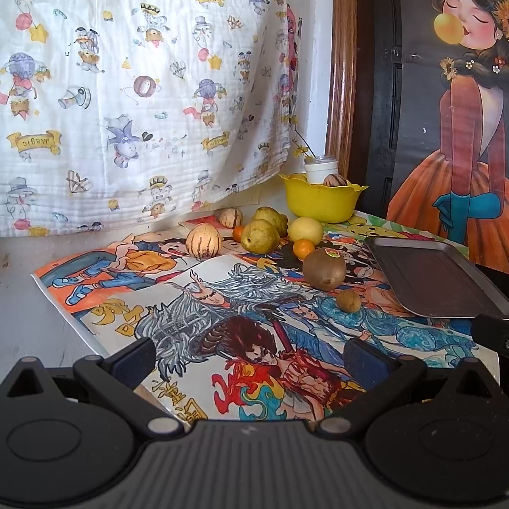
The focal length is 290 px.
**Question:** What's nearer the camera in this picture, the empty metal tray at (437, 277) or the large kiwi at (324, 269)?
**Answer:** The large kiwi

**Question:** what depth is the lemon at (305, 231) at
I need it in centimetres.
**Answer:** 49.9 centimetres

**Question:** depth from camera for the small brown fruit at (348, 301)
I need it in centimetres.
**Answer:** 31.2 centimetres

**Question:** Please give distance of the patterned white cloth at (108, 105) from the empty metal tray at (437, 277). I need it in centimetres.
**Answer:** 56.0 centimetres

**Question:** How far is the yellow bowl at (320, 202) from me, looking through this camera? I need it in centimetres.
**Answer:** 63.8 centimetres

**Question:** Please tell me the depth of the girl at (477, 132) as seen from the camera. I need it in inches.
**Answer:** 26.3 inches

